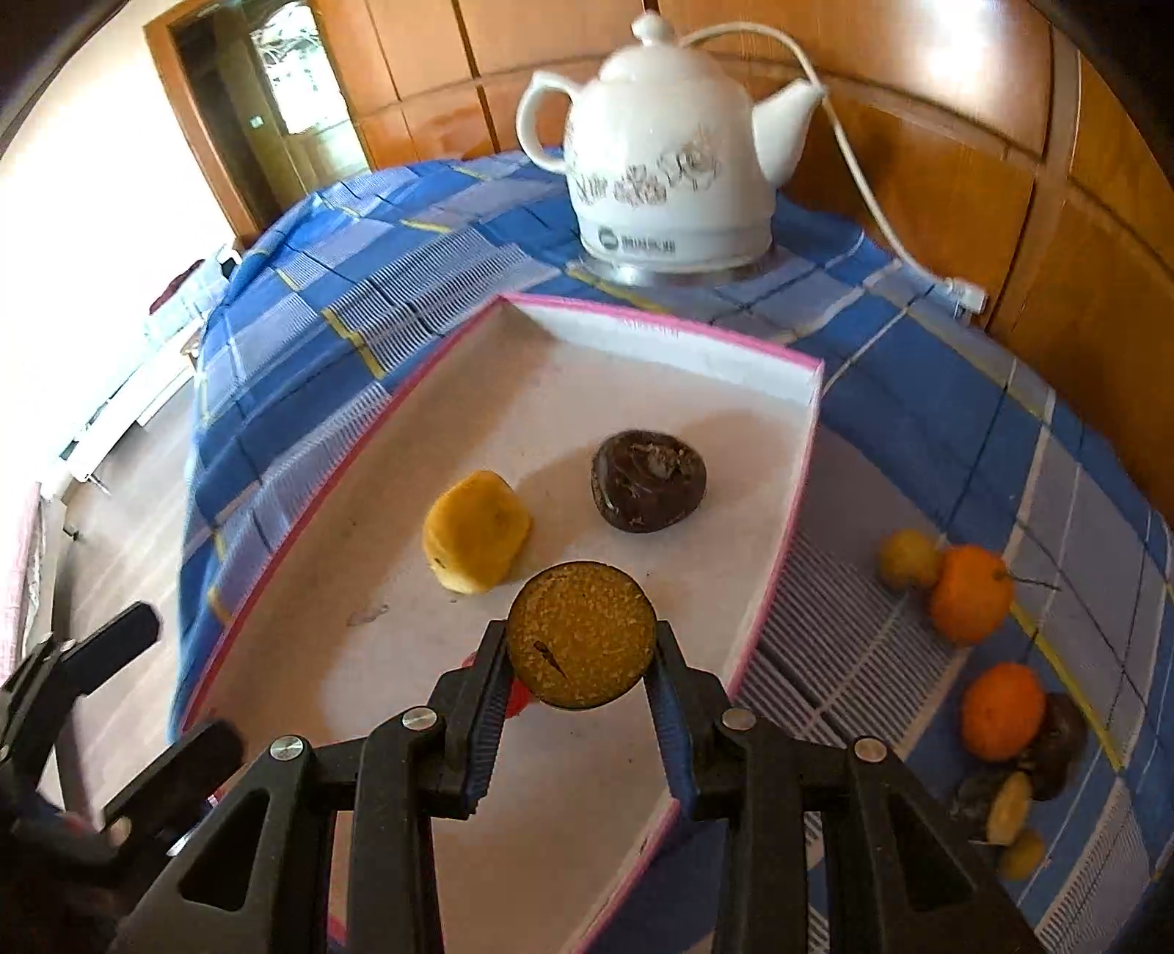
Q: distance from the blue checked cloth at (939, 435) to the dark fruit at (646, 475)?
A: roughly 7 inches
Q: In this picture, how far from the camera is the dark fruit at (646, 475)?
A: roughly 7 inches
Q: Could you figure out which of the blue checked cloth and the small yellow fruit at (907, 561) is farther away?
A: the blue checked cloth
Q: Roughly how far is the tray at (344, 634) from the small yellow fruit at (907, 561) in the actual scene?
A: roughly 9 inches
